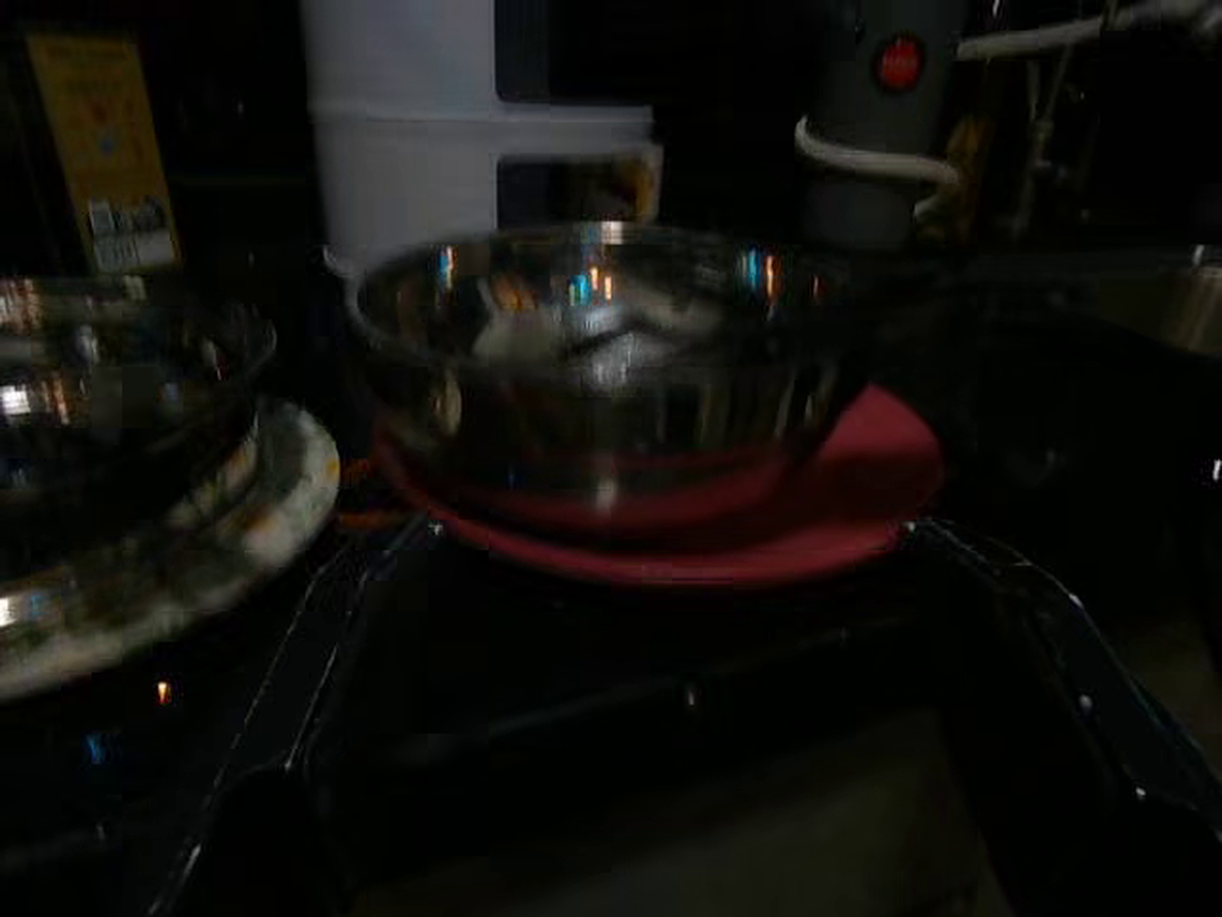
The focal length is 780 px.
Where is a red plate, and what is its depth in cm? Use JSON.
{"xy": [837, 514], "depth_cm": 26.0}
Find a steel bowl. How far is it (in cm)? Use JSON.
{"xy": [613, 396], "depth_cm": 19.0}
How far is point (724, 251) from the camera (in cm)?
30.6
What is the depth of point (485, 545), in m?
0.227
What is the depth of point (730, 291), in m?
0.298
